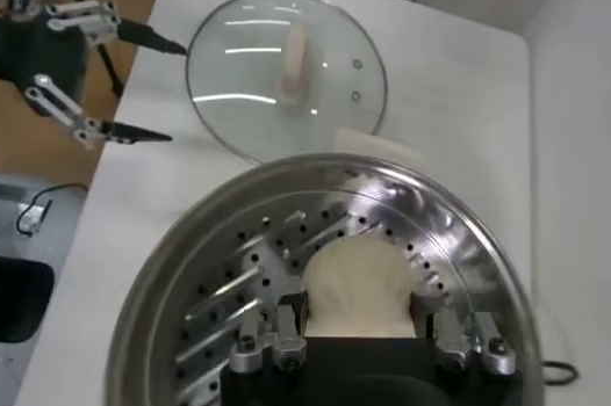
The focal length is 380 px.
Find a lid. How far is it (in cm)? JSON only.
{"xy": [286, 72], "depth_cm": 46.9}
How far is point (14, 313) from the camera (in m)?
0.767
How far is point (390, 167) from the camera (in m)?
0.304
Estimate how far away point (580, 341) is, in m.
0.451
